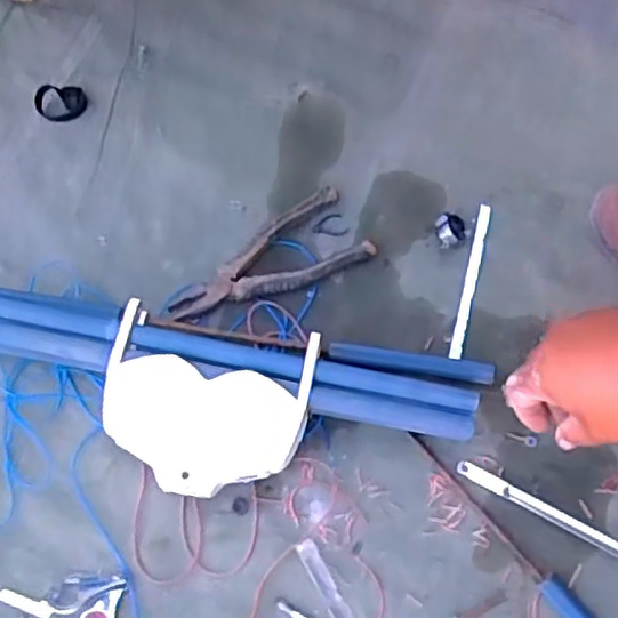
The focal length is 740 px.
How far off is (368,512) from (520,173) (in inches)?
12.02

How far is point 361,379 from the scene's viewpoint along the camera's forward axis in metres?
0.519

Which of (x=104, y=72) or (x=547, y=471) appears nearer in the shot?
(x=547, y=471)

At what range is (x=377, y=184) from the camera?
618 mm

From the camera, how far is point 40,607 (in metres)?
0.516

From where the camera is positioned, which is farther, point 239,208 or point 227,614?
point 239,208

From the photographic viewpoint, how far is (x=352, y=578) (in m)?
0.524

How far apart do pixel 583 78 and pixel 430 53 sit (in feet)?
0.446

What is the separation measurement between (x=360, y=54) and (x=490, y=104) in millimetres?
120

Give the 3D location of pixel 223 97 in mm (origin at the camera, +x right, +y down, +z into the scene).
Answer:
(-74, -183, 644)

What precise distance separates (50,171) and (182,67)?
14.5 cm

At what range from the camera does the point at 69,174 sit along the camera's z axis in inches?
24.33

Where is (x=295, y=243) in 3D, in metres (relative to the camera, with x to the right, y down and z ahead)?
(-0.011, -0.053, 0.604)

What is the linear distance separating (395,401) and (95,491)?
0.229 m

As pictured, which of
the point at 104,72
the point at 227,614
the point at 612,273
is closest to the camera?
the point at 227,614

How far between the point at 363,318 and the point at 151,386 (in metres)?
0.174

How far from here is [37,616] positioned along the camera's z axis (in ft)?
1.686

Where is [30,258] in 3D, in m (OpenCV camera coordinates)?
(-0.221, -0.040, 0.594)

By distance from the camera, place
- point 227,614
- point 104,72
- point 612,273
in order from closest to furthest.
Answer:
point 227,614, point 612,273, point 104,72

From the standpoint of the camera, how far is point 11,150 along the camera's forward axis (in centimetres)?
62.6

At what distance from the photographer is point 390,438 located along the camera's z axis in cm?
56.1

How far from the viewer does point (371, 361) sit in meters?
0.562

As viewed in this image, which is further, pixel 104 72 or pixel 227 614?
pixel 104 72
